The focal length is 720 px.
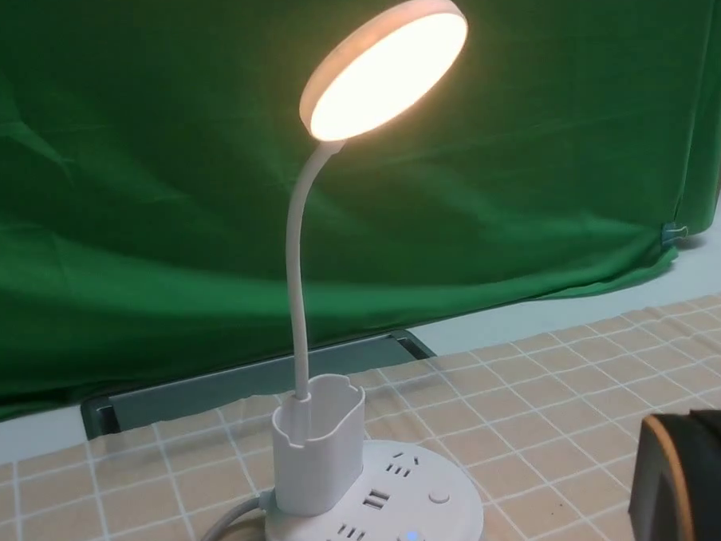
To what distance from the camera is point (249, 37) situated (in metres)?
0.507

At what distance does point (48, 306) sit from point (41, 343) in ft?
0.093

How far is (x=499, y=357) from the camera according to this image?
0.595 m

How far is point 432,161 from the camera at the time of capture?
1.966ft

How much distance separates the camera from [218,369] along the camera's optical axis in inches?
22.73

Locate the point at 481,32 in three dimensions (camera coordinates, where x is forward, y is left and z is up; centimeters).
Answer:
(57.2, -9.6, 18.9)

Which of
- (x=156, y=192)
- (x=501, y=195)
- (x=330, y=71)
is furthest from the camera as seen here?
(x=501, y=195)

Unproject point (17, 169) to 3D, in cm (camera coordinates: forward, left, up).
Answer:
(48.4, 21.9, 6.4)

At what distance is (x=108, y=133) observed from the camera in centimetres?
49.6

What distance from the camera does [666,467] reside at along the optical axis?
92 mm

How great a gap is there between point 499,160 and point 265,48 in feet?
0.744

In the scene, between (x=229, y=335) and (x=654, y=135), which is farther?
(x=654, y=135)

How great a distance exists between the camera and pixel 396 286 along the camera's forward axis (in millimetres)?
631

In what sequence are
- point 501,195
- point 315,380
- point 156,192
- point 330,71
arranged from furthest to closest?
point 501,195, point 156,192, point 315,380, point 330,71

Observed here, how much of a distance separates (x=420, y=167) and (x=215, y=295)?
0.637 ft

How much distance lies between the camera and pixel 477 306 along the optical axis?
26.12 inches

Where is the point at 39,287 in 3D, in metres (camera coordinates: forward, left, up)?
(0.509, 0.216, -0.012)

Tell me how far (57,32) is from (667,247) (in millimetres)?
608

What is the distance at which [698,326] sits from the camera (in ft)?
2.133

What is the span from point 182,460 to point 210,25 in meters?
0.289

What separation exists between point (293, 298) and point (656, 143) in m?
0.481

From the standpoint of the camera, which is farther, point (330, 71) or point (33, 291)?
point (33, 291)
